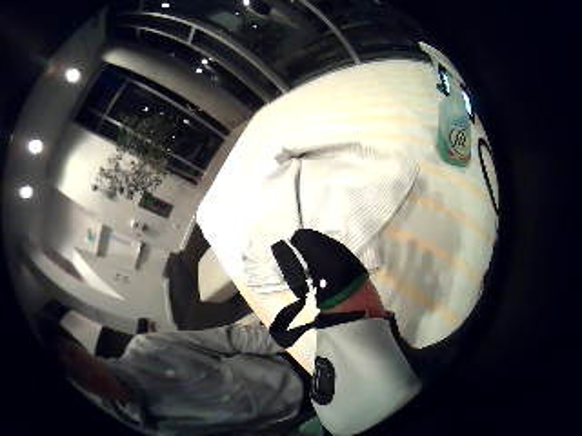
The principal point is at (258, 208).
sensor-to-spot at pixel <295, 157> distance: 35.8 cm.
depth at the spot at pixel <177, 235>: 293.0 cm.
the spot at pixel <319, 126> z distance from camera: 36.7 cm.
